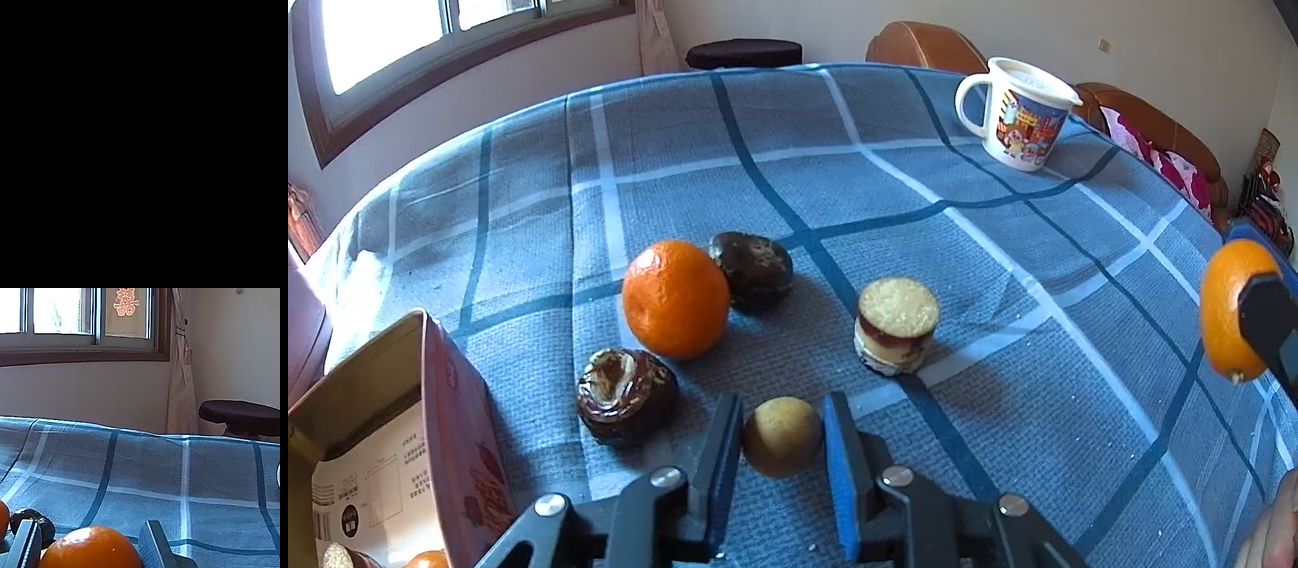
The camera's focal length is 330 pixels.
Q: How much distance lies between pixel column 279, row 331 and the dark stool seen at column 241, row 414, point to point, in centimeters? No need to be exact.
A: 79 cm
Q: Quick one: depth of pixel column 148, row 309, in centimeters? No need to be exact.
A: 231 cm
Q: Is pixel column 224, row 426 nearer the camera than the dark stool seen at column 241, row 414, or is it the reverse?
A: the dark stool seen at column 241, row 414
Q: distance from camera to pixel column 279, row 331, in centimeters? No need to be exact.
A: 221 cm
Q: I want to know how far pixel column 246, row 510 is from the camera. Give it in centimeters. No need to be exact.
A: 38 cm
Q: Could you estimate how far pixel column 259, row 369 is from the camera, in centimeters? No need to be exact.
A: 236 cm
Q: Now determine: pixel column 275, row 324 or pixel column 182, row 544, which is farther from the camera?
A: pixel column 275, row 324
